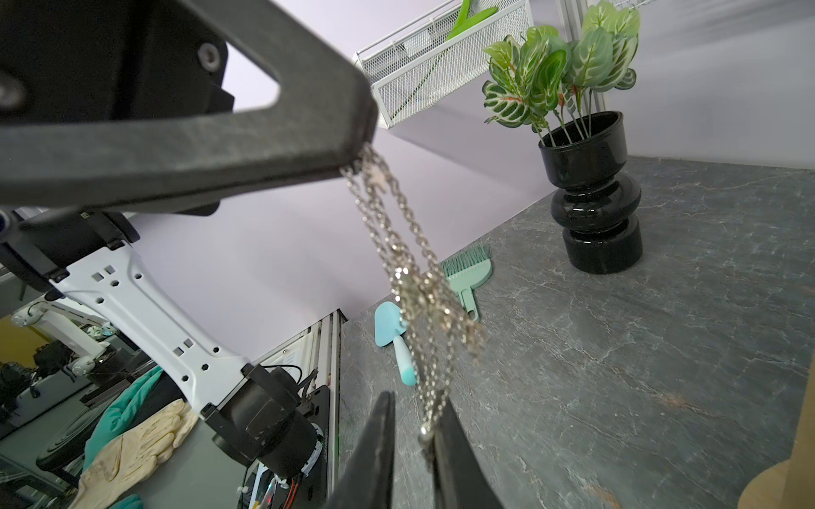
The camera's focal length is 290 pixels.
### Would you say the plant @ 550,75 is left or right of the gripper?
right

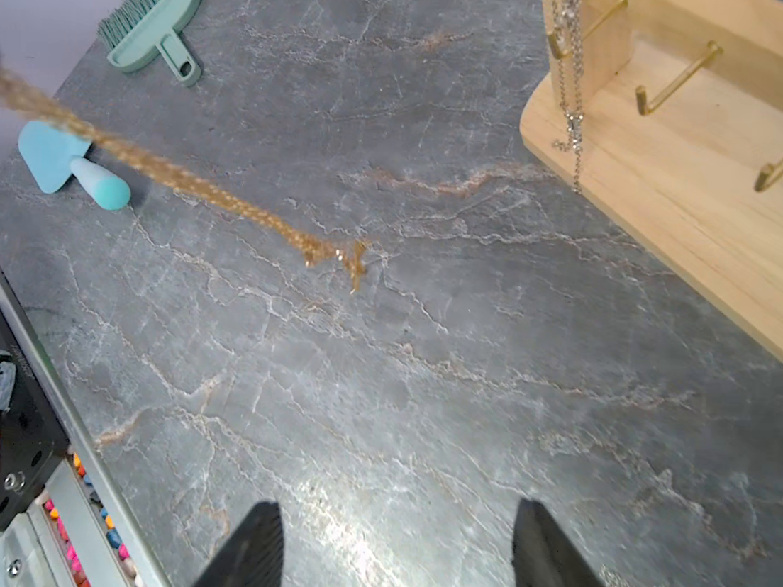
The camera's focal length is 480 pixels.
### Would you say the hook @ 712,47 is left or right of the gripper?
right

